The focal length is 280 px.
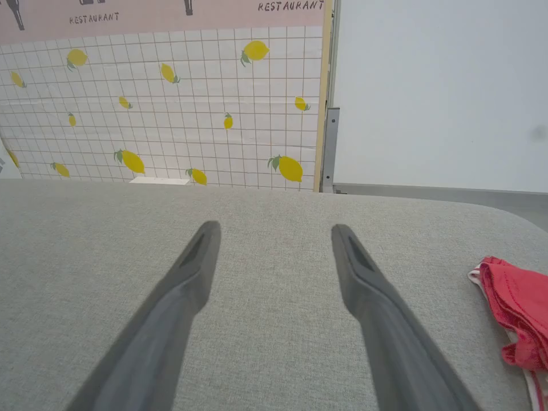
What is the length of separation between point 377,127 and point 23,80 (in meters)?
1.282

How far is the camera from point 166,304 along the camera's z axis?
0.073 metres

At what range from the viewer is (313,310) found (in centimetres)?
24.3

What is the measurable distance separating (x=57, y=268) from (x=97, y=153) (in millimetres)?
929

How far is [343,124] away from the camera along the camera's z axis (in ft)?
3.425

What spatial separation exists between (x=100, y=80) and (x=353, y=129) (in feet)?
2.925

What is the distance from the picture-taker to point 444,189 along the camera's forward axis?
1.109 metres

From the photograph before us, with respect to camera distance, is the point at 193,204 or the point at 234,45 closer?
the point at 193,204

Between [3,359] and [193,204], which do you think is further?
[193,204]

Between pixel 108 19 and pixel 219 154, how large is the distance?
0.519 m

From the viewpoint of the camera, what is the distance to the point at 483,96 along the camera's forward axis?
0.935 m

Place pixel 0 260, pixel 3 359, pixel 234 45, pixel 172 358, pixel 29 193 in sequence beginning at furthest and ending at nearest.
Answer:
pixel 234 45, pixel 29 193, pixel 0 260, pixel 3 359, pixel 172 358

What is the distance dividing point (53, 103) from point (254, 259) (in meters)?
1.109

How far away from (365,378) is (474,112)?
1080mm

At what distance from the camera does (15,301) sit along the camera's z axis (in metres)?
0.249

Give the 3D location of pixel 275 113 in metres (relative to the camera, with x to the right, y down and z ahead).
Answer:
(0.007, -0.289, 0.883)

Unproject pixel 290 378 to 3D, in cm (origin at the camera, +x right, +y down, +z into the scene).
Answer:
(1.2, 12.0, 19.5)

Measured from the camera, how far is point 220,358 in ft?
0.679

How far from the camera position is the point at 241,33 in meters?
0.787

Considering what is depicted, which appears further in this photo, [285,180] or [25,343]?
[285,180]

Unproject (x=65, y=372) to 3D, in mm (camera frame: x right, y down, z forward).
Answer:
(-153, 123, 198)

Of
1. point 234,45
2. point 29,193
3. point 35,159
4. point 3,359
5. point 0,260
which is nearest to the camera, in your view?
point 3,359

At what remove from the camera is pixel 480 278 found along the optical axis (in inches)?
10.14
